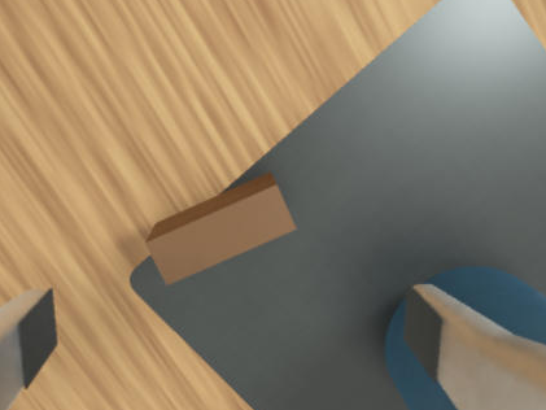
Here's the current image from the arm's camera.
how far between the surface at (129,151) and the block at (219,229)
6.3 centimetres
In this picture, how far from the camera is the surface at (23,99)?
23.5 centimetres
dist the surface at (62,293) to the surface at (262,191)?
12.2 centimetres
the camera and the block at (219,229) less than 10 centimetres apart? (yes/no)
No
